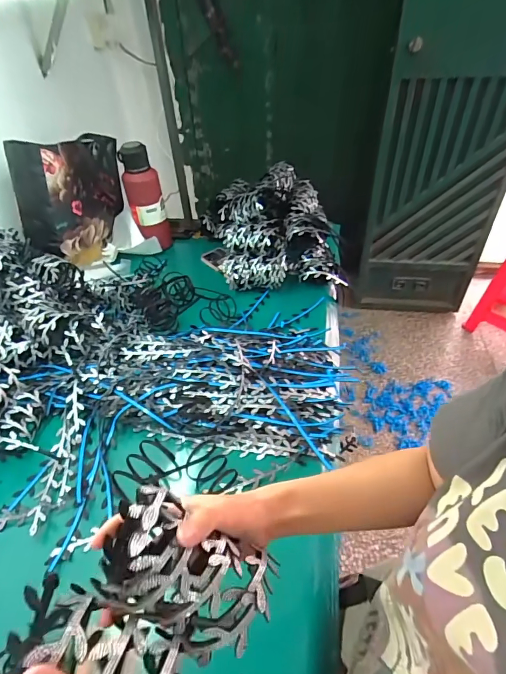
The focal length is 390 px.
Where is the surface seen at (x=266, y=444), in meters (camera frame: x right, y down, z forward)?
(0.023, 0.188, 0.679)

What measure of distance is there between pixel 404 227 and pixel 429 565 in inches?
69.11

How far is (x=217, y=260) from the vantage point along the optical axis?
108.3 centimetres

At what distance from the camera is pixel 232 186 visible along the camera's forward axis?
3.670 feet

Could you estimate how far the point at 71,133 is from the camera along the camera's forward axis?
4.638ft

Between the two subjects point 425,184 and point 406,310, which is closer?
point 425,184

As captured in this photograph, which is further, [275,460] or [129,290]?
[129,290]

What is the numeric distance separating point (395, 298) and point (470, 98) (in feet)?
2.898

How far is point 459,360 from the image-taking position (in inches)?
69.86

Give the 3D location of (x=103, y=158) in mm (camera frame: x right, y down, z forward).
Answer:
(-425, -507, 1096)

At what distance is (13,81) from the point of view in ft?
3.601

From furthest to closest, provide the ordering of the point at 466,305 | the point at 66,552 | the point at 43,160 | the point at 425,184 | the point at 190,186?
the point at 466,305, the point at 190,186, the point at 425,184, the point at 43,160, the point at 66,552

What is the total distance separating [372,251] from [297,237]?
3.490 feet

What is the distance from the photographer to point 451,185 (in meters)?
1.628

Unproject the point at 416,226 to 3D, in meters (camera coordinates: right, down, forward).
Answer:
(0.748, -0.506, 1.764)

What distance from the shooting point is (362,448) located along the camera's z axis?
4.741 feet

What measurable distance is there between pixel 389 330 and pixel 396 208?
1.882 ft

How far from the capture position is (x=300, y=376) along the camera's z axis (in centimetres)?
75.9

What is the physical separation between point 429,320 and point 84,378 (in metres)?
1.753

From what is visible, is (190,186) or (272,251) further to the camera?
(190,186)

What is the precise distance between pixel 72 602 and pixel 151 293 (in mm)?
588

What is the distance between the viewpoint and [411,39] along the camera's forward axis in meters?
1.326

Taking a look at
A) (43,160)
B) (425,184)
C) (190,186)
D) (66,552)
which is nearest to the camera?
(66,552)
